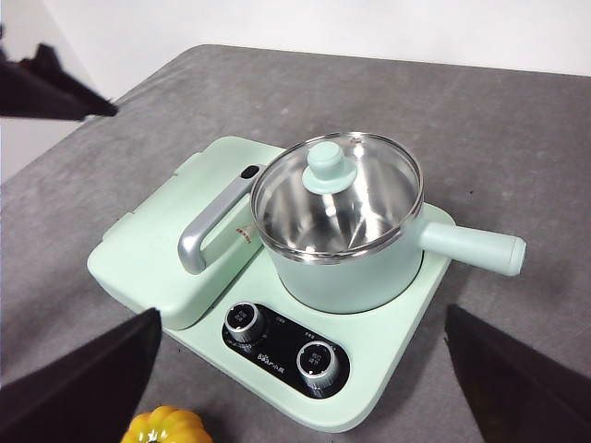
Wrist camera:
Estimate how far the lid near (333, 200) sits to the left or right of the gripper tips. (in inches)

Something like 1.0 inches to the right.

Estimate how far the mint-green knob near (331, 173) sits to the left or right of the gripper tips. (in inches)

Something like 0.9 inches to the right.

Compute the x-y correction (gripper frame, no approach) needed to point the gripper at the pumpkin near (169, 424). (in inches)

Shift 4.6 inches to the left and 8.8 inches down.

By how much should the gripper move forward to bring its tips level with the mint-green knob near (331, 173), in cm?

Approximately 23.8 centimeters.

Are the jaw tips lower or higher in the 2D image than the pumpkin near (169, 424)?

The jaw tips are higher in the 2D image.

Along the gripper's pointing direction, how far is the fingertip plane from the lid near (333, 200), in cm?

That'd be 23.4 centimeters.

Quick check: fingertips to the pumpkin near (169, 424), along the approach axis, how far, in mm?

Around 171 millimeters to go.

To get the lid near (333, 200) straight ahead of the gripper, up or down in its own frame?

To aim directly at the lid near (333, 200), the end effector must shift, in its own frame, down.

